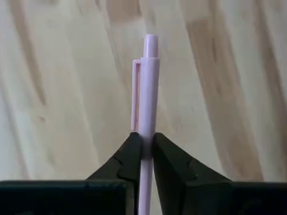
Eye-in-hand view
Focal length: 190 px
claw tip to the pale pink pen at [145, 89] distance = 3.1 cm.
